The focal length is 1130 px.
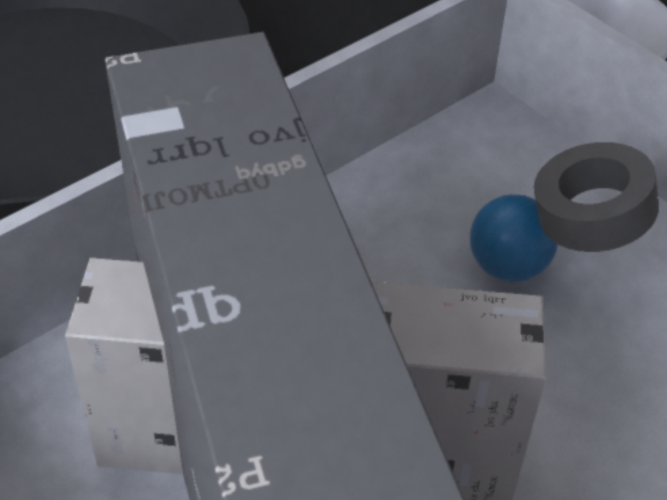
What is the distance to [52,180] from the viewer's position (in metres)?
0.597

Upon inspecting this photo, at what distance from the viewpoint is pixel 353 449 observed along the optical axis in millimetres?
296

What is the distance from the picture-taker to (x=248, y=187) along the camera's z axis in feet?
1.185

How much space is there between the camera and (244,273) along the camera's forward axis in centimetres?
33.7

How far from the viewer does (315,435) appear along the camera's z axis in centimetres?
29.8

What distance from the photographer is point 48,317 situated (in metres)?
0.524

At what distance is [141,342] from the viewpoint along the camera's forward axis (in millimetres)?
413

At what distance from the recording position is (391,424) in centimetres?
30.1

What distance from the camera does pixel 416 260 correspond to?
566 millimetres
